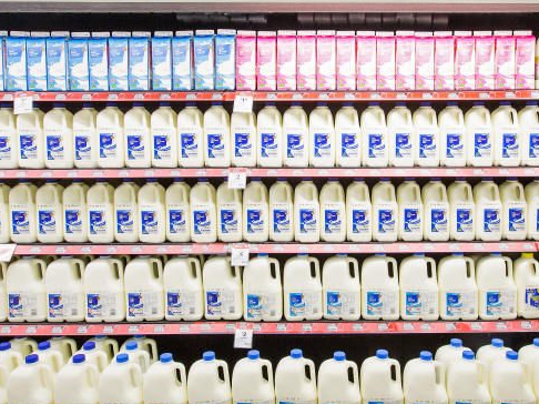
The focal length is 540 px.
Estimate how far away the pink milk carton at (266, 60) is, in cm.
243.8
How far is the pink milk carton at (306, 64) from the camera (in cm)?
244.9
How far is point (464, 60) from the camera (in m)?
2.473
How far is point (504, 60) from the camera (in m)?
2.449
